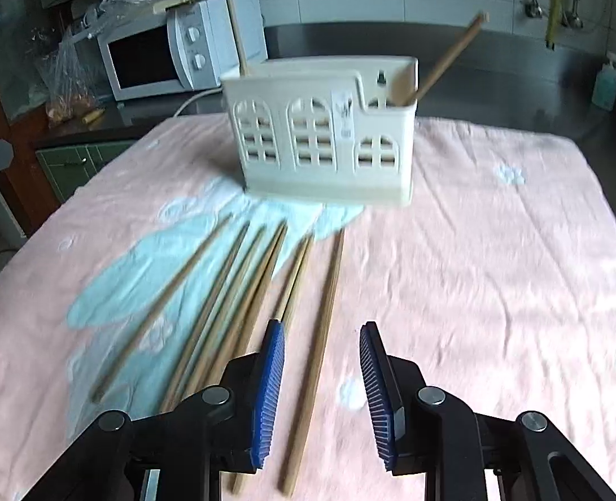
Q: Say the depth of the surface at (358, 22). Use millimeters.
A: 884 millimeters
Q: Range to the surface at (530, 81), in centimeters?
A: 75.3 centimeters
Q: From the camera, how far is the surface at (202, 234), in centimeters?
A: 36.4 centimeters
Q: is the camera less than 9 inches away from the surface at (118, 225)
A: no
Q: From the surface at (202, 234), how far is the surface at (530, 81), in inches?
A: 37.7 inches
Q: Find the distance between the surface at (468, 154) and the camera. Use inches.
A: 16.7 inches
